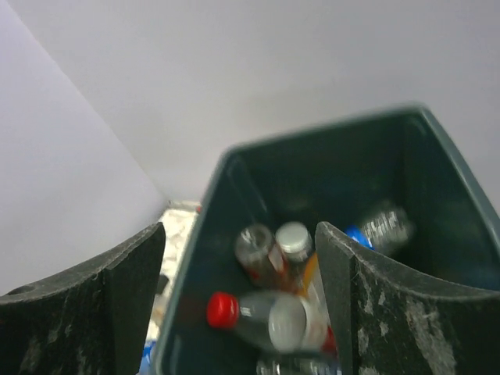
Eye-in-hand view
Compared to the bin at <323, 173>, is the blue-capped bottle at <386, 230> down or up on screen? Down
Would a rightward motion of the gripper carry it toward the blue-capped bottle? Yes
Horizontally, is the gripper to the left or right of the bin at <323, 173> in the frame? Left
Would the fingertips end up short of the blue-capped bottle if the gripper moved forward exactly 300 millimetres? No
